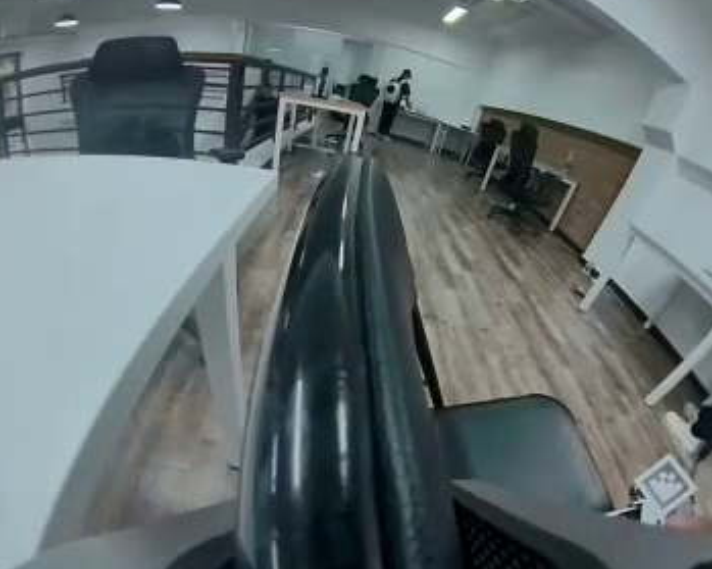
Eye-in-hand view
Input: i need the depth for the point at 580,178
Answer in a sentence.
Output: From where the picture was taken, the point at 580,178 is about 332.8 centimetres away.
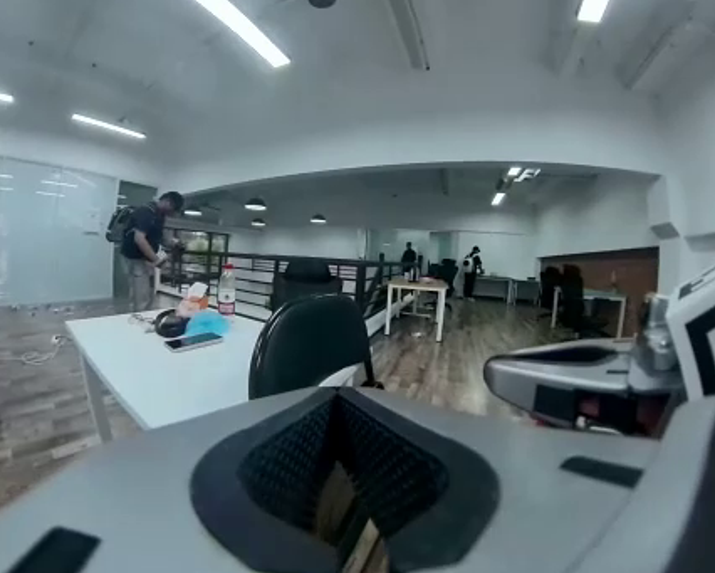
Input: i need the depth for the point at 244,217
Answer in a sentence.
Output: From where the picture was taken, the point at 244,217 is about 554.1 centimetres away.
